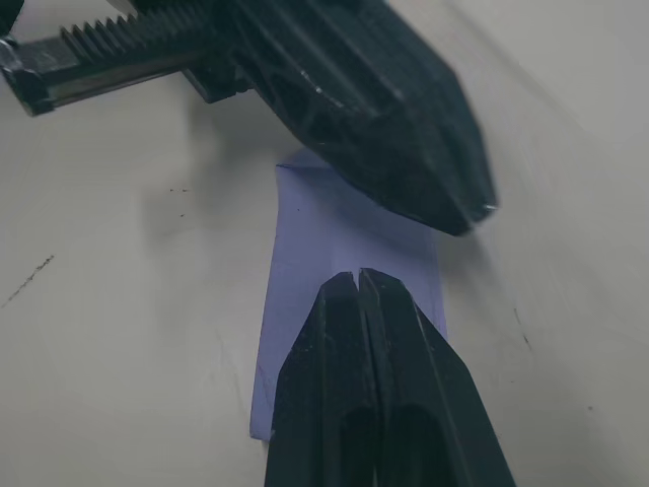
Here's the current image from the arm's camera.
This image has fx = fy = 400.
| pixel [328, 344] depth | 3 inches |
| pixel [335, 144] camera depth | 3 inches |
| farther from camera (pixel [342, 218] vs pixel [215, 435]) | pixel [342, 218] |
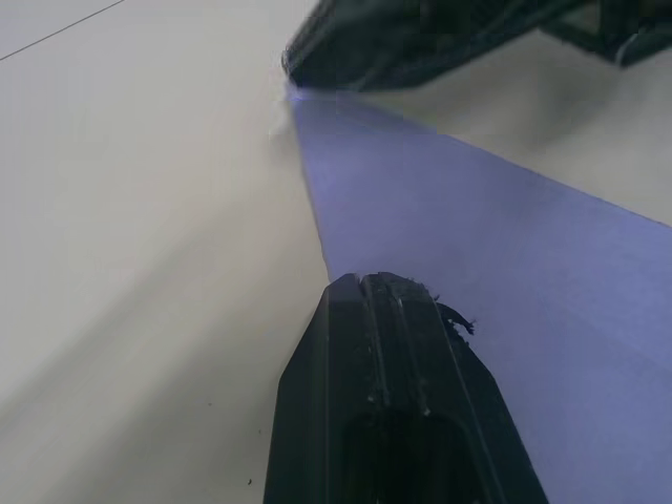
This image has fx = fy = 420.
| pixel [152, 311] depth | 4 inches |
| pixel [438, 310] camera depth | 3 inches |
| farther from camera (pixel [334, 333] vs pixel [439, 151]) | pixel [439, 151] |
